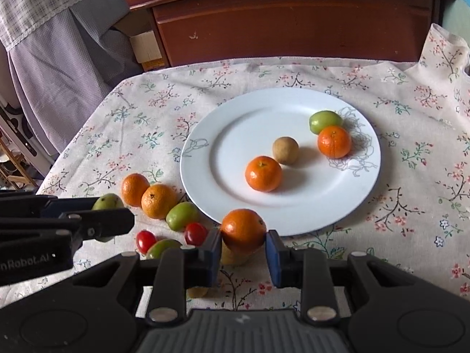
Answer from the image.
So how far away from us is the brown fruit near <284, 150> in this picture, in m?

It's 0.251 m away.

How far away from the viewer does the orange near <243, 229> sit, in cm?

That's 13.9 cm.

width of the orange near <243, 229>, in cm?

About 2.5 cm across.

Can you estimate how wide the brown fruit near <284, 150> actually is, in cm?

Looks like 2.6 cm.

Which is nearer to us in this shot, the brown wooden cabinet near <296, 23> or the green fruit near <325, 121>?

The green fruit, it seems.

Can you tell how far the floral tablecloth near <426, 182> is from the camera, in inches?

That's 8.6 in.

